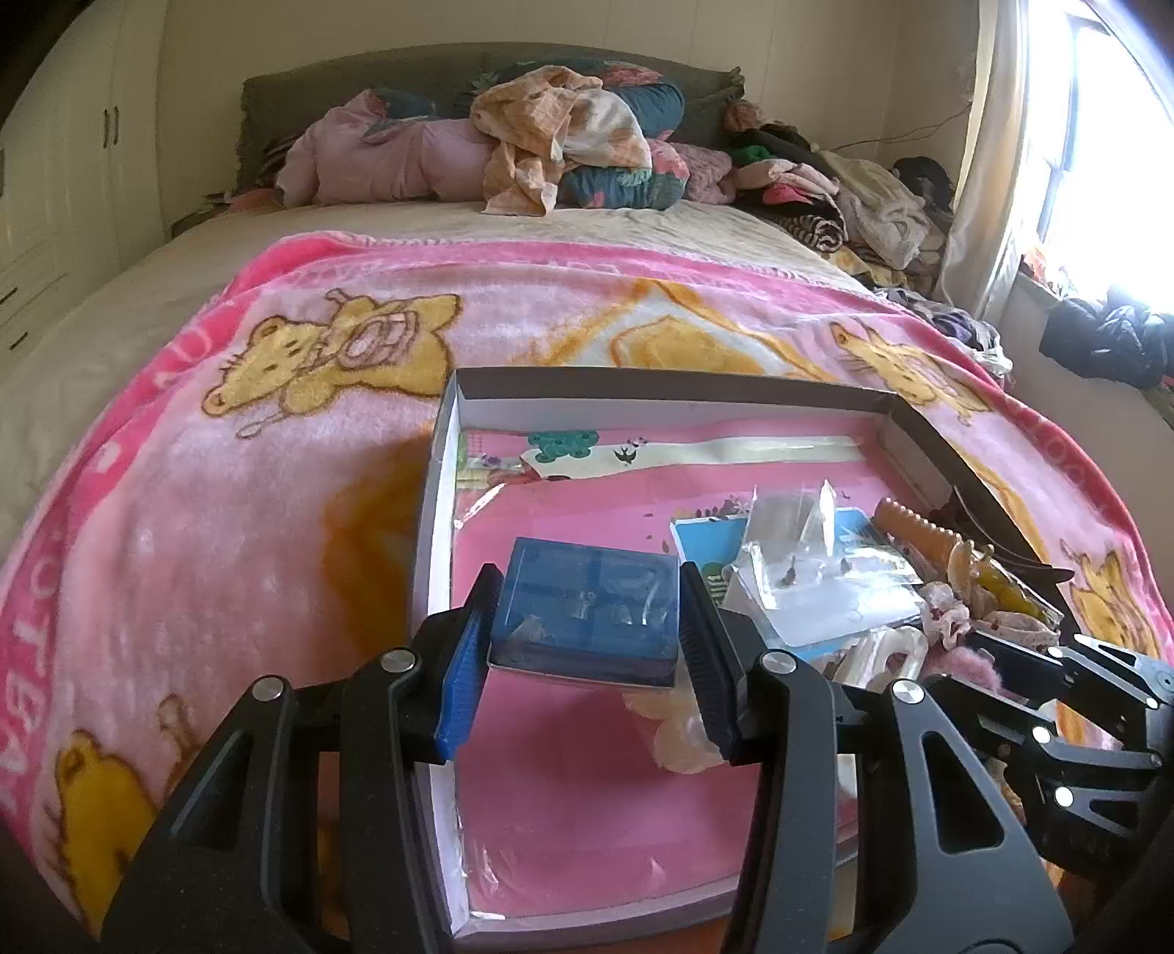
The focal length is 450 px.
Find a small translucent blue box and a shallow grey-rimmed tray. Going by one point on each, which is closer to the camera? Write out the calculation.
Small translucent blue box: at (588, 624), depth ~ 9.5 cm
Shallow grey-rimmed tray: at (661, 386), depth ~ 24.1 cm
Depths: 9.5 < 24.1
Answer: small translucent blue box
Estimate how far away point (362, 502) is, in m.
0.185
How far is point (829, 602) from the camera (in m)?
0.128
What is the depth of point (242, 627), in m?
0.127
